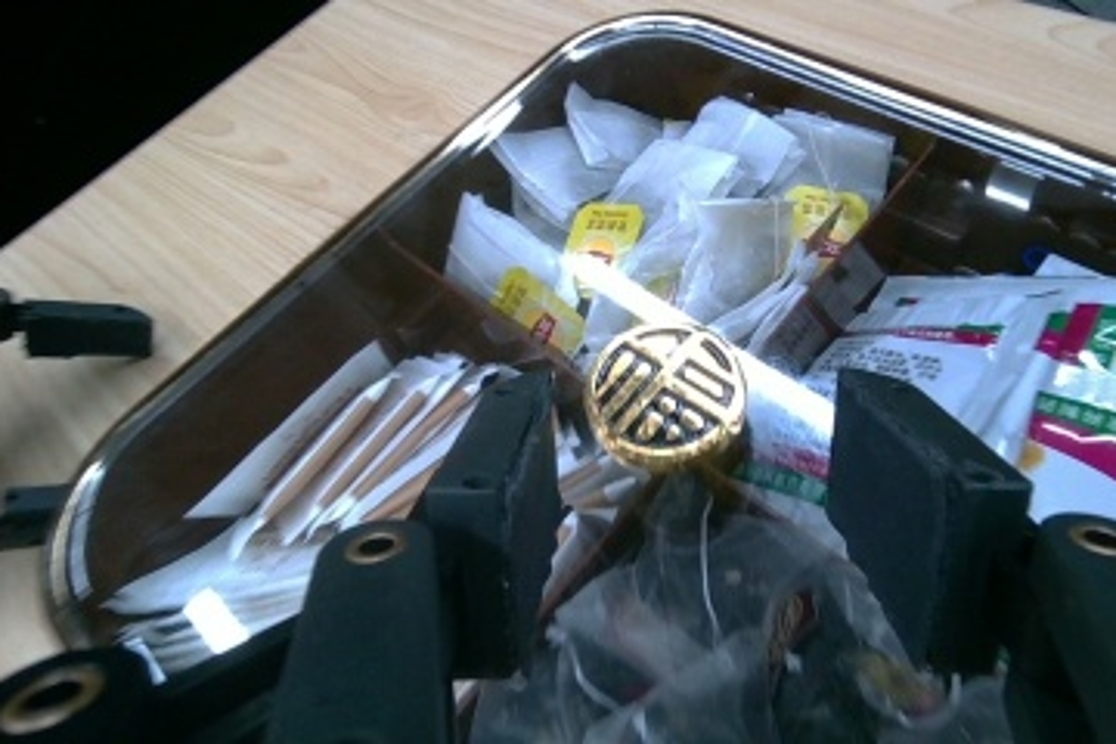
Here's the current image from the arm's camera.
In reality, the gold knob at [664, 395] is 3.4 cm wide.
The camera depth at the gold knob at [664, 395] is 14.0 cm.
